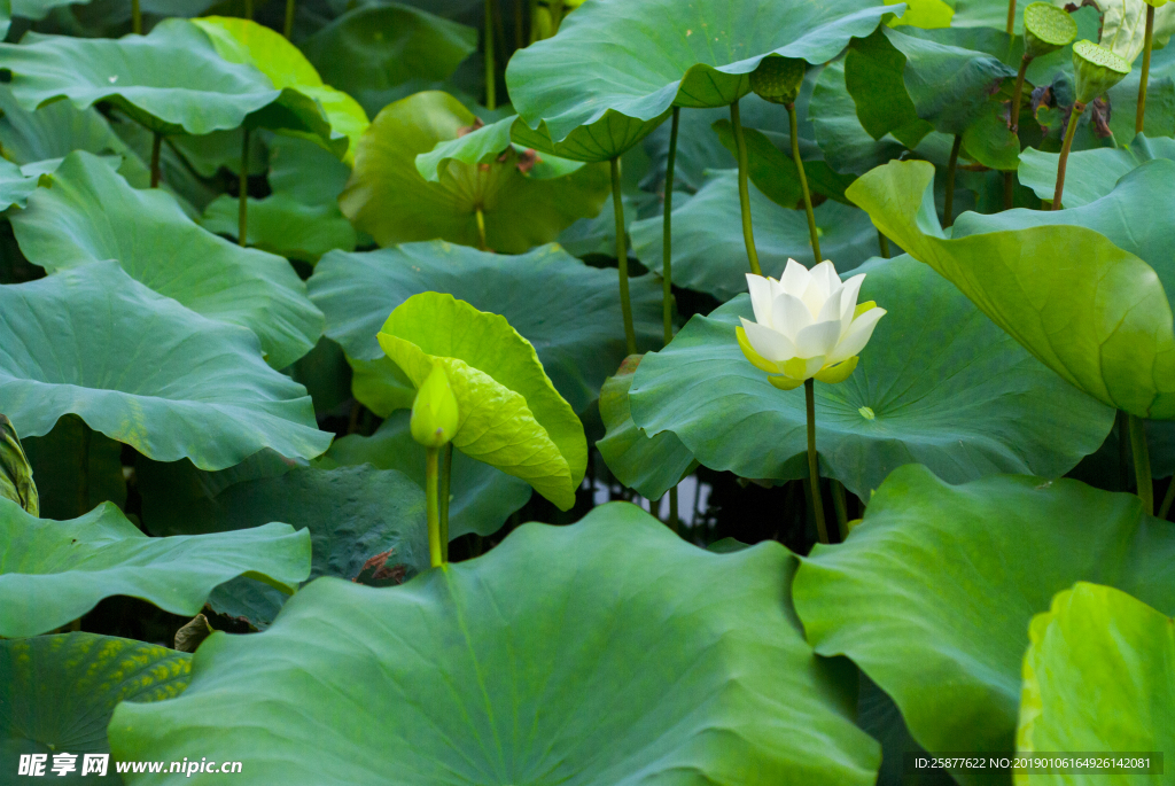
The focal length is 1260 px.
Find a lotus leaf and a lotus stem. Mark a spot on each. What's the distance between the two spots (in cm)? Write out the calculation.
Lotus leaf: at (876, 398), depth: about 126.4 cm
Lotus stem: at (669, 234), depth: about 154.5 cm
Offset in the image plane: about 27.5 cm
Depth offset = 154.5 - 126.4 = 28.1 cm
Distance = sqrt(offset in the image plane^2 + depth offset^2) = sqrt(27.5^2 + 28.1^2) = 39.3 cm
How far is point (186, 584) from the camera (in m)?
0.995
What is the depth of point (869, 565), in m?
0.960
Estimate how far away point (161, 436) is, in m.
1.242
